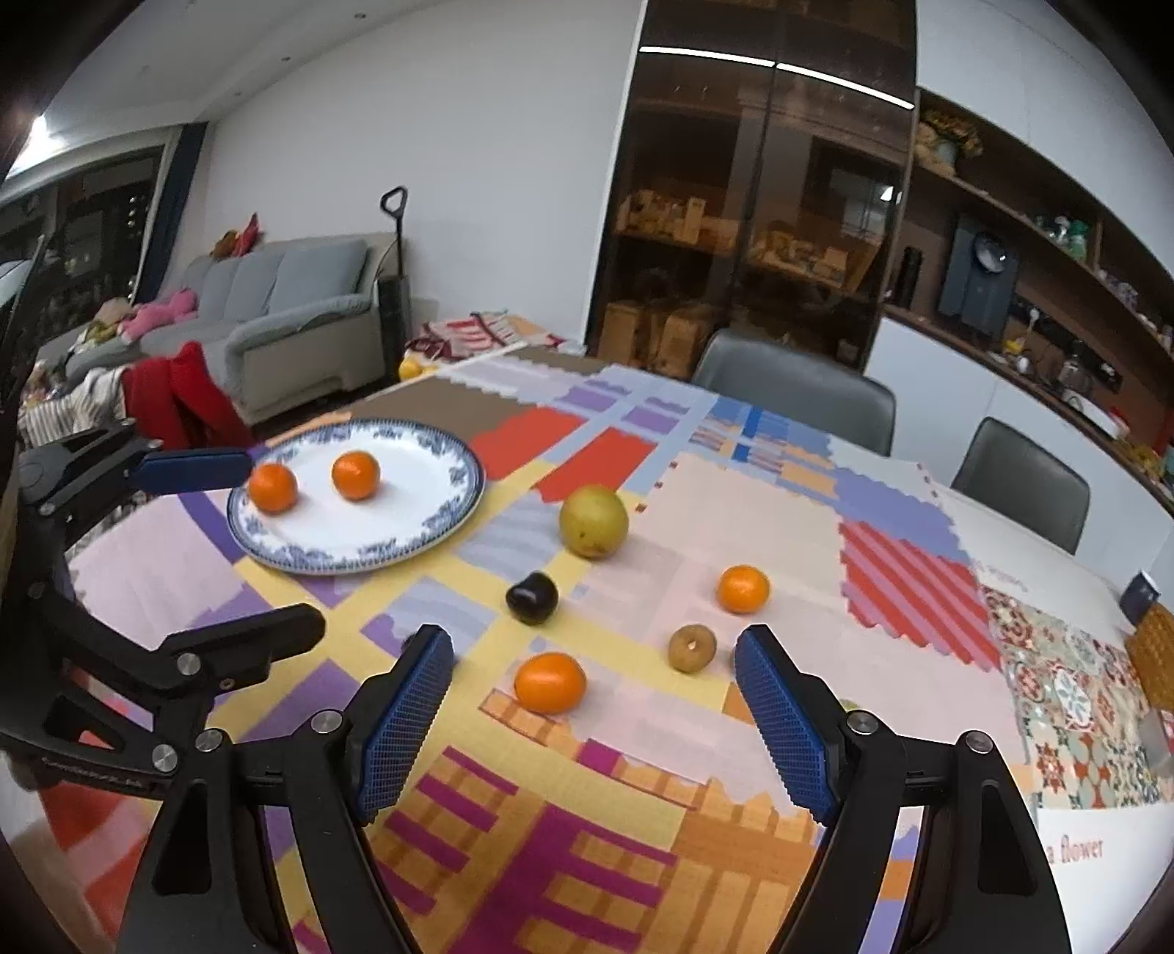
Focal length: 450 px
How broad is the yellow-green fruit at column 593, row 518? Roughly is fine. 5 cm
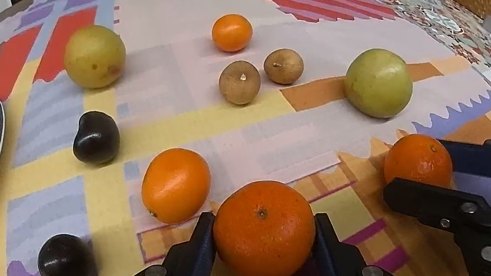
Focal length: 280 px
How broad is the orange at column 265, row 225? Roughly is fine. 4 cm
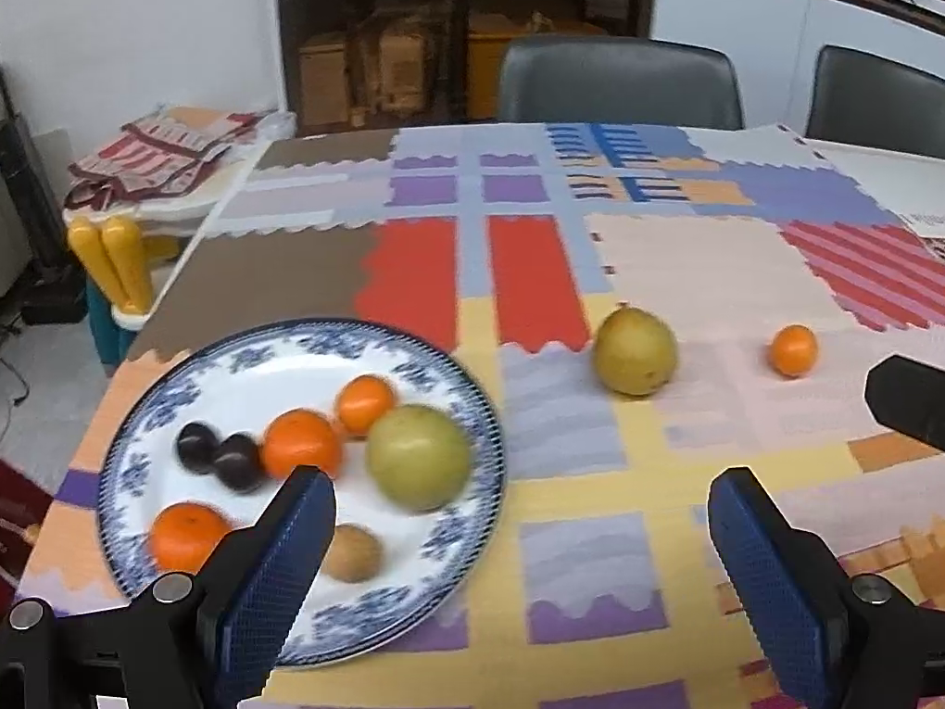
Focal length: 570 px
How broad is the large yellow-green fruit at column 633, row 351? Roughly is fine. 5 cm
